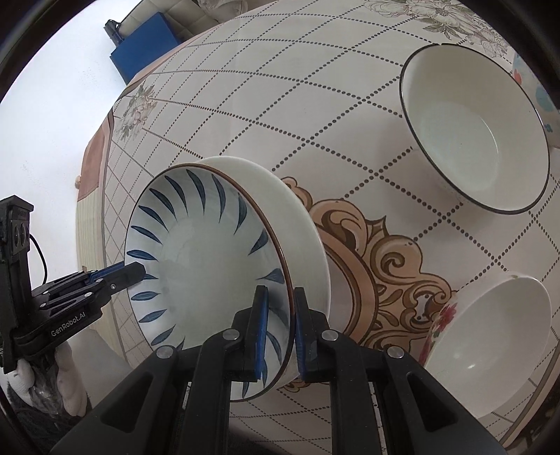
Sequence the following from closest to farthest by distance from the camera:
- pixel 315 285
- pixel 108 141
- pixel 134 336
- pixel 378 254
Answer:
pixel 315 285, pixel 378 254, pixel 134 336, pixel 108 141

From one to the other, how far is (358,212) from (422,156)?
70mm

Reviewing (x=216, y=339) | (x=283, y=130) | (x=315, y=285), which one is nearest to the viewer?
(x=216, y=339)

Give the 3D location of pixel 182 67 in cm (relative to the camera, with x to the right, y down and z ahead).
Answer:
(-15.7, -27.9, 24.4)

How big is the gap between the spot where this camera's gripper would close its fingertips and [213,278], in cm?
5.7

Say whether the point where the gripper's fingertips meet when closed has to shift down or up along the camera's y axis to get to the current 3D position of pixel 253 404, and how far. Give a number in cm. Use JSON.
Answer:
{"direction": "down", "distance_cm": 17.3}

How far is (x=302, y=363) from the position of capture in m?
0.067

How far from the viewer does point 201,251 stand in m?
0.158

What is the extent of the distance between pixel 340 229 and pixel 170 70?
38.7 centimetres

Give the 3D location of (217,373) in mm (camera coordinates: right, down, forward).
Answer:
(-19, 42, 55)

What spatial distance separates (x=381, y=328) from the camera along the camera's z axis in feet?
0.485

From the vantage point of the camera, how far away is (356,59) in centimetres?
13.9

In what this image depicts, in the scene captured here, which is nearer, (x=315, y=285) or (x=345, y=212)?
(x=315, y=285)

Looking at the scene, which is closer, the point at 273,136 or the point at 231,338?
the point at 231,338

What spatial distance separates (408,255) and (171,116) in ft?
1.088

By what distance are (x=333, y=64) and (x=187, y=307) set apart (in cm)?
26.2

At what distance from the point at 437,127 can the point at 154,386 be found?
22.2cm

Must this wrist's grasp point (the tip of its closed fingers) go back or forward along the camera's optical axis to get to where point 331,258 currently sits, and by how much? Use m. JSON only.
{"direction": "forward", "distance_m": 0.035}

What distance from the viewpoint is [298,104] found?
16.8 centimetres

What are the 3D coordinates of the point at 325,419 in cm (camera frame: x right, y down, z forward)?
(5.2, 20.0, 17.0)

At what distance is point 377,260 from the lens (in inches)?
5.88

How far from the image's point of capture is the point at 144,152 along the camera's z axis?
11.05 inches

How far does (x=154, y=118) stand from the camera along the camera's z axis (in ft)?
0.889

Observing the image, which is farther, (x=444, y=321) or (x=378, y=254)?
(x=378, y=254)

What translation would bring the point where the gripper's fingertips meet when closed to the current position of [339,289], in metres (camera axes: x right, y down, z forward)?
(0.048, 0.004, 0.033)

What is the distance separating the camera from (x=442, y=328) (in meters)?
0.085
